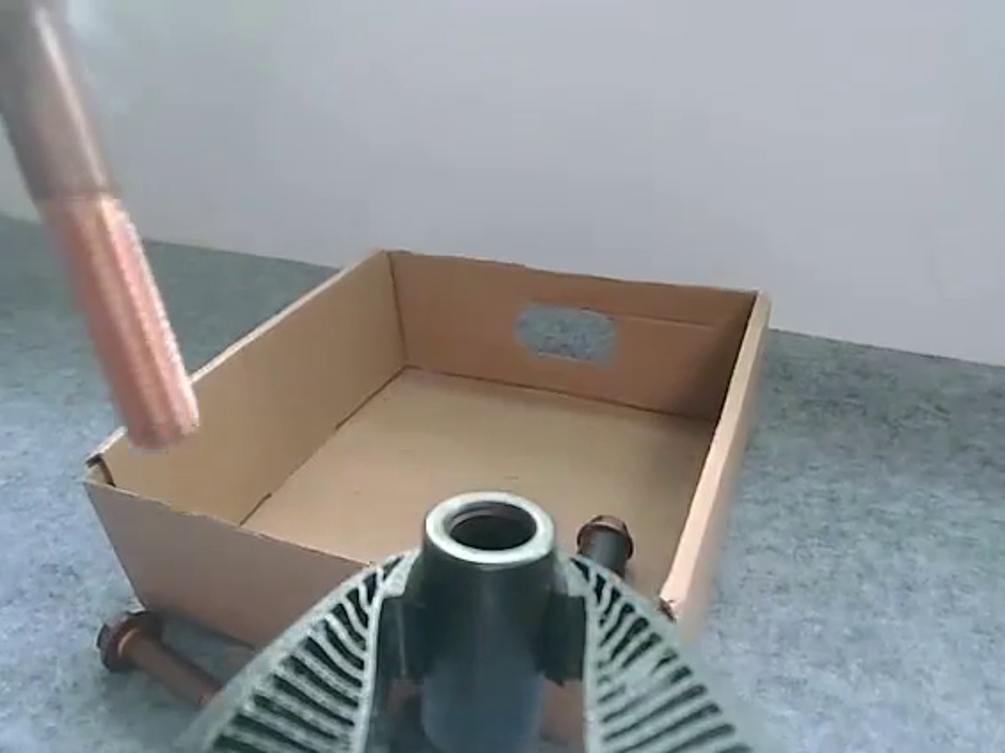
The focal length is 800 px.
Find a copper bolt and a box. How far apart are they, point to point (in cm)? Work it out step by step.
Copper bolt: pixel (128, 640), depth ≈ 25.5 cm
Box: pixel (423, 380), depth ≈ 41.0 cm
Gap in the image plane ≈ 11.1 cm
Depth gap = 41.0 − 25.5 = 15.5 cm
Distance = √(gap in the image plane² + depth gap²) = √(11.1² + 15.5²) = 19.1 cm
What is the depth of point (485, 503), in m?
0.119
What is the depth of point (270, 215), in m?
0.532
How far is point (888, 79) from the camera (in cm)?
36.5
